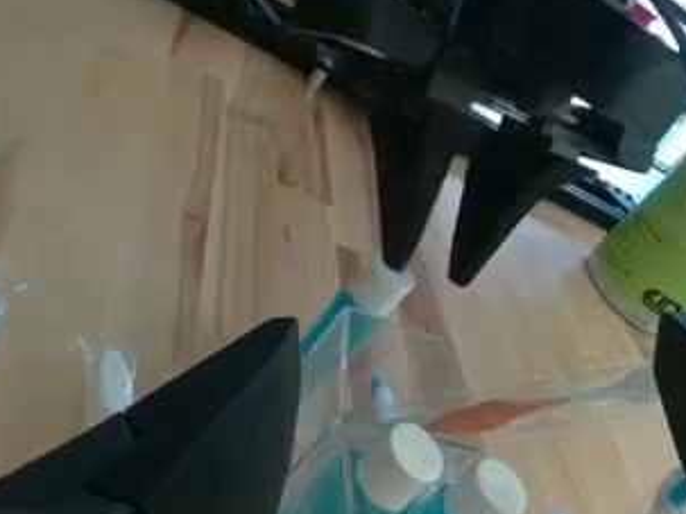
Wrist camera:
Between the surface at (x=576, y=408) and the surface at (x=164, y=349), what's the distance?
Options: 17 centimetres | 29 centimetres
29 centimetres
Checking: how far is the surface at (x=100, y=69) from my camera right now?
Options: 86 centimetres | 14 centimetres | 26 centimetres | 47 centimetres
47 centimetres
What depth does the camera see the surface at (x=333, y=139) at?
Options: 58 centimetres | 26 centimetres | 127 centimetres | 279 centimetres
58 centimetres
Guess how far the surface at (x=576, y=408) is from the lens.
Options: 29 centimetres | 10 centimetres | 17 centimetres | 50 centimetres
50 centimetres
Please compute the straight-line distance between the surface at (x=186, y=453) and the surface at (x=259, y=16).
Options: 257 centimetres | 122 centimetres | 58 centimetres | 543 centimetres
58 centimetres
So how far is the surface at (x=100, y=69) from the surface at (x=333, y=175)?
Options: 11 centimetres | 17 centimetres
17 centimetres
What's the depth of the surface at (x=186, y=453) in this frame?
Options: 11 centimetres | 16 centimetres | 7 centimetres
7 centimetres
